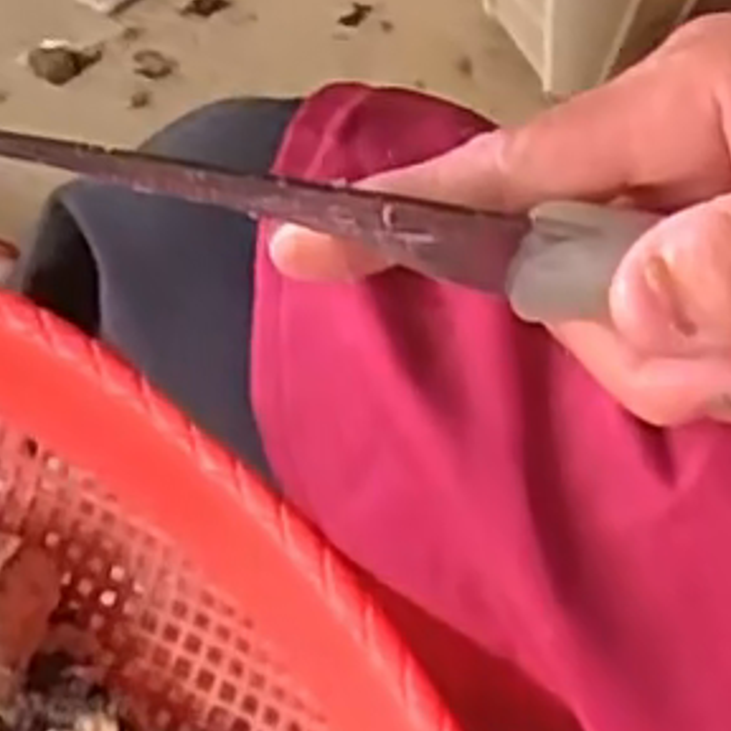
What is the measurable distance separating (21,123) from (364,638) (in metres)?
0.56

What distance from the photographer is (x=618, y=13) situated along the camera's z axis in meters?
0.70

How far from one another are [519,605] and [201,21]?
0.60m

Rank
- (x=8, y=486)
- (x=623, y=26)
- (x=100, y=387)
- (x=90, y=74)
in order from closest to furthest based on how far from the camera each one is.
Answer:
(x=100, y=387) < (x=8, y=486) < (x=623, y=26) < (x=90, y=74)

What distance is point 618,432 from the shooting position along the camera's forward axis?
11.08 inches

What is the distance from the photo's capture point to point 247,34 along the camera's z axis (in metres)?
0.83

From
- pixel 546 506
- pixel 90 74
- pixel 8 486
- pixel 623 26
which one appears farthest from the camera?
pixel 90 74

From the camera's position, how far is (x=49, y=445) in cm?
36.9

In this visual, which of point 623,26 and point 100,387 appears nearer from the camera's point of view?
point 100,387

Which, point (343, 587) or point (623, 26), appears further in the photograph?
point (623, 26)

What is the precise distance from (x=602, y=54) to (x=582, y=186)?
50.7 centimetres

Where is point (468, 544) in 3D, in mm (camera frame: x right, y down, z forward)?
(20, 35, 294)

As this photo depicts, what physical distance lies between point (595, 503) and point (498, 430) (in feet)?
0.08

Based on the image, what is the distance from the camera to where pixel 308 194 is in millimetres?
231

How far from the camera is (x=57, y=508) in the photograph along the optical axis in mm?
378

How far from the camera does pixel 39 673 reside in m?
0.36

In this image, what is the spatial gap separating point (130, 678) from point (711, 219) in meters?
0.20

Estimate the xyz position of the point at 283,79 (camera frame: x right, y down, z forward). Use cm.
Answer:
(-4.7, -16.3, 83.4)

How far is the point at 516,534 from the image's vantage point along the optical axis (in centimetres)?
29.0

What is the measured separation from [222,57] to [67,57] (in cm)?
8.5

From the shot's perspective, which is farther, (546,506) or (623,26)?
(623,26)

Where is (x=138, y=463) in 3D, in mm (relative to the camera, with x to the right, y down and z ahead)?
(-53, 23, 352)

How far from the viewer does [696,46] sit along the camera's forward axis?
0.24 m
